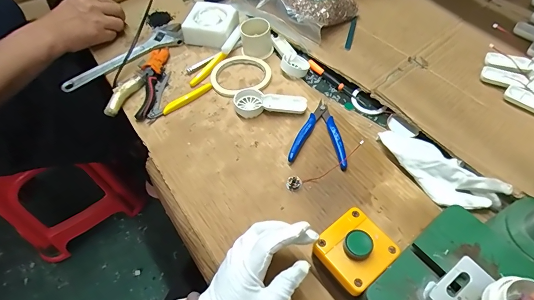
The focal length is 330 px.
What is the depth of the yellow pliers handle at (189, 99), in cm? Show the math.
Opposite edges: (162, 111), (212, 85)
Actual size across the view ≈ 9.1 cm
Size in pixels = √((212 − 162)² + (111 − 85)²) = 56 px
Depth = focal length × actual size ÷ size in pixels = 330 × 9.1 ÷ 56 = 53.6 cm
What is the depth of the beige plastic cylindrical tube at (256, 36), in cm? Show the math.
Opposite edges: (256, 17), (256, 58)
Actual size across the view ≈ 7.1 cm
Size in pixels = 58 − 17 = 41 px
Depth = focal length × actual size ÷ size in pixels = 330 × 7.1 ÷ 41 = 57.1 cm
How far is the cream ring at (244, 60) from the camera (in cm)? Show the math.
Opposite edges: (210, 82), (270, 67)
Actual size across the view ≈ 10.5 cm
Size in pixels = √((270 − 210)² + (82 − 67)²) = 62 px
Depth = focal length × actual size ÷ size in pixels = 330 × 10.5 ÷ 62 = 55.9 cm
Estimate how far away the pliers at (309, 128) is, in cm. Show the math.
Opposite edges: (320, 100), (345, 170)
Actual size across the view ≈ 10.9 cm
Size in pixels = √((345 − 320)² + (170 − 100)²) = 74 px
Depth = focal length × actual size ÷ size in pixels = 330 × 10.9 ÷ 74 = 48.6 cm
